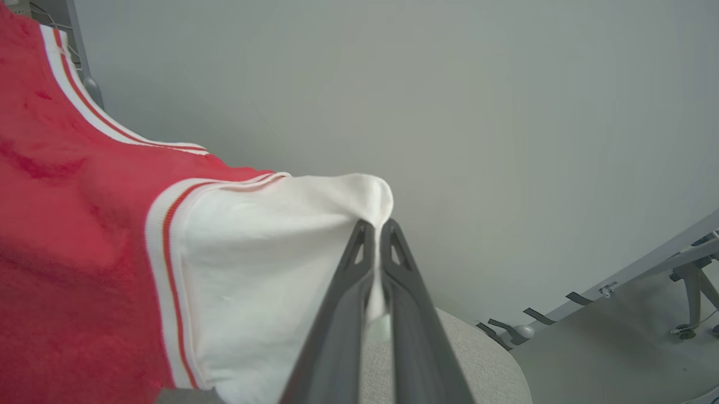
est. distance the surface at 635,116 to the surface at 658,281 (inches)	74.2
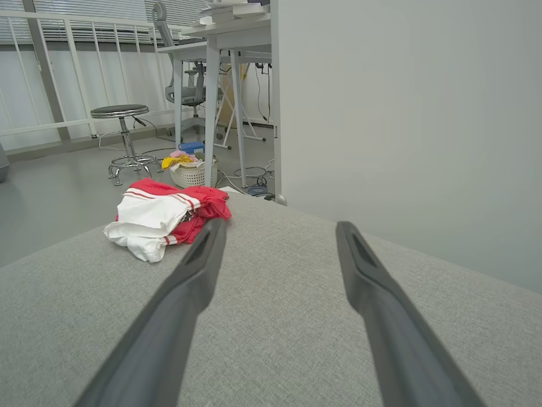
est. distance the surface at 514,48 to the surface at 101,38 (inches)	124.2
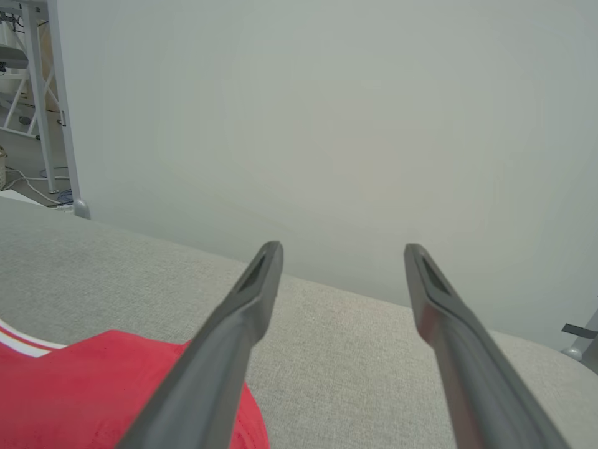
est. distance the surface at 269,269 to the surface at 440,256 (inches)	21.7
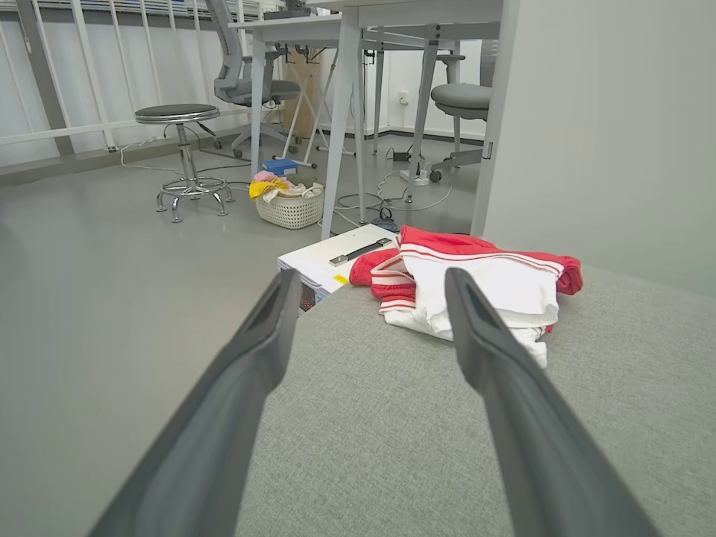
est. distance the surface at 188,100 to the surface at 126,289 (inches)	84.7
